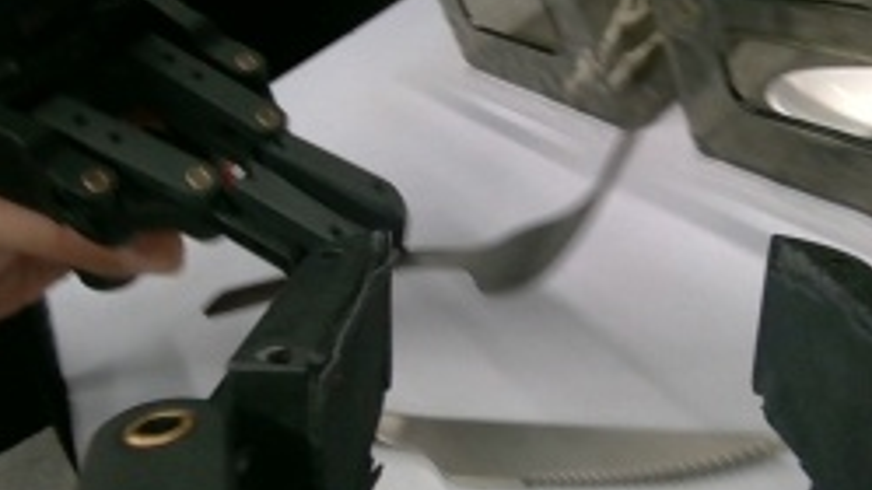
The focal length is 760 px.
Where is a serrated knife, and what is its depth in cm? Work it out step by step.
Pixel: (488, 453)
Edge pixels: (578, 483), (581, 423)
Size in the image = sqrt((581 - 578)^2 + (483 - 423)^2) = 60 px
True size: about 1.7 cm
Depth = focal length * true size / size in the image = 760 * 1.7 / 60 = 21.5 cm
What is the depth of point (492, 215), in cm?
32.2
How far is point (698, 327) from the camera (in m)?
0.235
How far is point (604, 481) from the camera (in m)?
0.208
